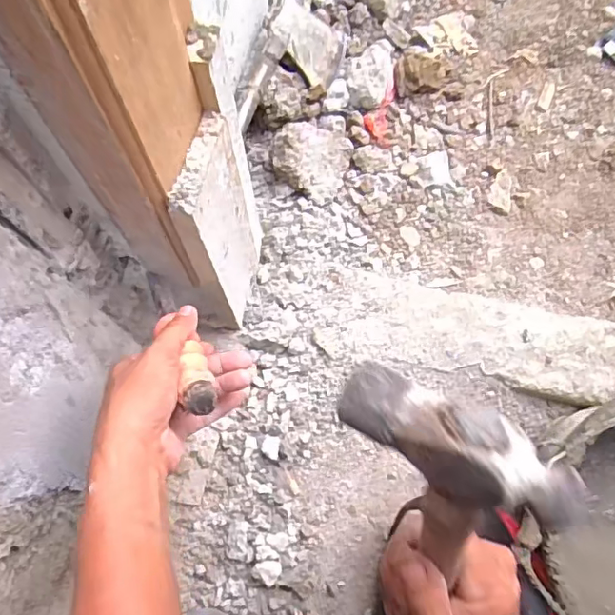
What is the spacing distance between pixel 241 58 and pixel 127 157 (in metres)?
0.44

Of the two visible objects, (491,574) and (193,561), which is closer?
(491,574)

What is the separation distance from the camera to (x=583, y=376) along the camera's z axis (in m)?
0.67

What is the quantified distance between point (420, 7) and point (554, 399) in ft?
2.09

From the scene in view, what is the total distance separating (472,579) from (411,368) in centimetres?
39.2

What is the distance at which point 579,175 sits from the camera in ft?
2.60

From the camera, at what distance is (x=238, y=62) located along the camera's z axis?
735 mm

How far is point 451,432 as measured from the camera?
0.706ft

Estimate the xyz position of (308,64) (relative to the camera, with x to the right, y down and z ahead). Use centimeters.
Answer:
(0.2, -33.3, 77.1)

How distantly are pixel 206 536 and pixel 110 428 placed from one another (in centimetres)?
32.2

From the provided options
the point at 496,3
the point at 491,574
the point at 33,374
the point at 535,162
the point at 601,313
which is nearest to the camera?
the point at 491,574

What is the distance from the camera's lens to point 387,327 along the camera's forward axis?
2.279ft

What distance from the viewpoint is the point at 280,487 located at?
0.64 meters

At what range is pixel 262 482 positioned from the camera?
25.53 inches

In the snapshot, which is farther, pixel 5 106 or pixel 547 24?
pixel 547 24

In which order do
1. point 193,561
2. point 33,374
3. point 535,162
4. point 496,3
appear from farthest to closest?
1. point 496,3
2. point 535,162
3. point 193,561
4. point 33,374

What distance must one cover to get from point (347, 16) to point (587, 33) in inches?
14.42

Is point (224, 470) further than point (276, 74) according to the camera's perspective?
No

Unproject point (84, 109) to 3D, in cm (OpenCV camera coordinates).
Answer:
(-13.1, -11.6, 32.9)

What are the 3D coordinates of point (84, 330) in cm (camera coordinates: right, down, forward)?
(-19.9, 2.1, 50.2)

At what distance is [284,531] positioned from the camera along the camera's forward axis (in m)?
0.64

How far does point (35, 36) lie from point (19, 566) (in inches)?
16.67

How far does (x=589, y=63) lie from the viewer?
83.8cm
